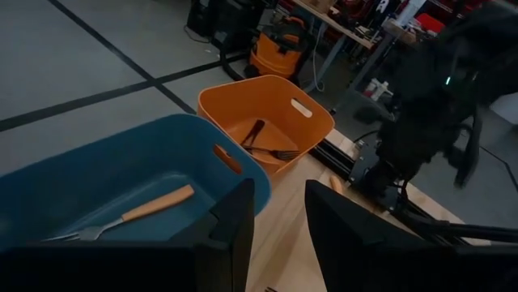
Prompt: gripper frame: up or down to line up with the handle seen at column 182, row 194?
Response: down

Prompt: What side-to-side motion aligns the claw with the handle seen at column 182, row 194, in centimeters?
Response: left 13.4 cm

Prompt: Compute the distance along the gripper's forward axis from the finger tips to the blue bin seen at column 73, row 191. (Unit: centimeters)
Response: 17.0 cm

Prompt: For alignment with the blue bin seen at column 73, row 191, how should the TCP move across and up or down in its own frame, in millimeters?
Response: left 230 mm and down 95 mm

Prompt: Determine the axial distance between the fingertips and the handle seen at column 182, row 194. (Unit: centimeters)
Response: 26.5 cm

